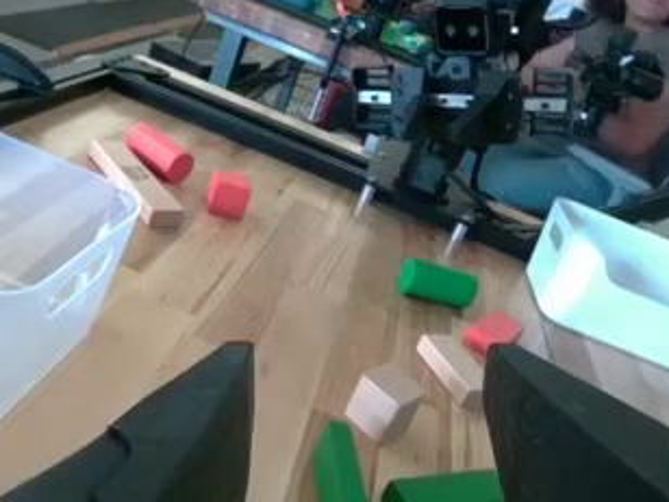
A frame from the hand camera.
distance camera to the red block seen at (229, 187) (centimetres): 60
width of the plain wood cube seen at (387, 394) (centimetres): 3
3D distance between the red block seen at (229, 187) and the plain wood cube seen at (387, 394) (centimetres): 27
